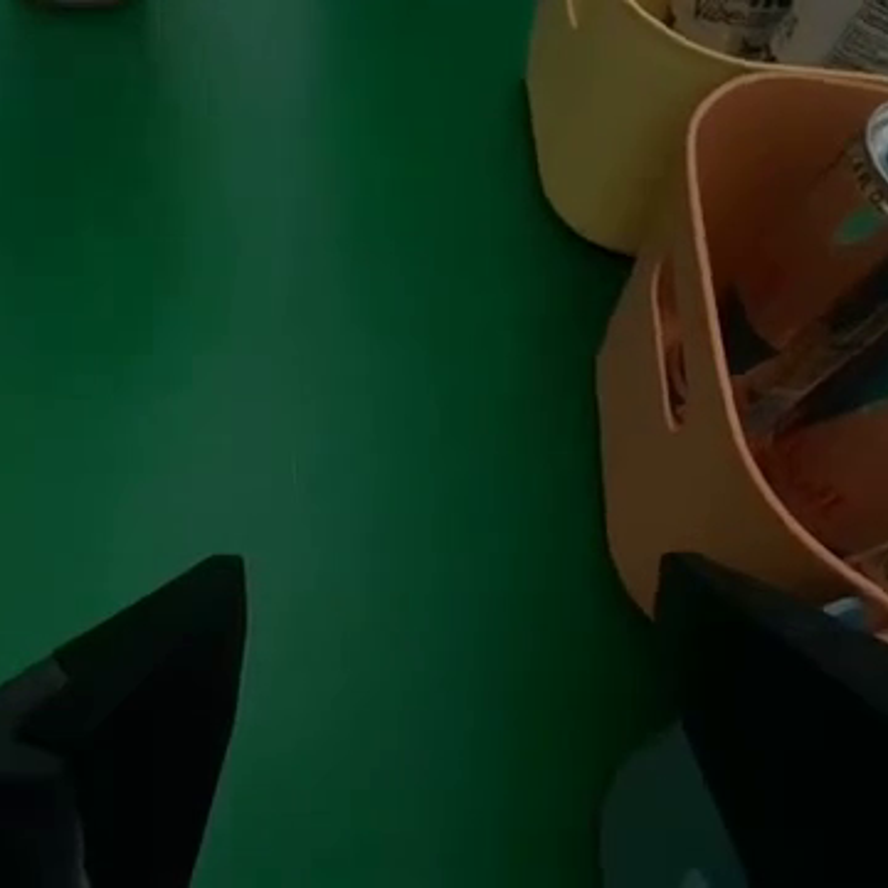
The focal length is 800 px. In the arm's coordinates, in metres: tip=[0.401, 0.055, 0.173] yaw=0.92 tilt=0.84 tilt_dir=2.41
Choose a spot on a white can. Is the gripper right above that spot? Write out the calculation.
White can: pixel (857, 35)
Going straight down, the gripper lands at: (340, 746)
Error right in the picture ≈ 0.178 m
Error up in the picture ≈ 0.236 m
Picture right, in the arm's axes = (cos(yaw), sin(yaw)) = (cos(0.92), sin(0.92)) = (0.606, 0.796)
Picture up, in the arm's axes = (-sin(yaw), cos(yaw)) = (-0.796, 0.606)
Move = error right × picture right + error up × picture up = 0.178 × (0.606, 0.796) + 0.236 × (-0.796, 0.606) = (-0.080, 0.285) m
New position = tip + move = (0.401, 0.055) + (-0.080, 0.285) = (0.321, 0.340) m
Length of the move = √((-0.080)² + 0.285²) = 0.296 m
Lined up (within 0.02 m)? 0.296 ≥ 0.02, so no
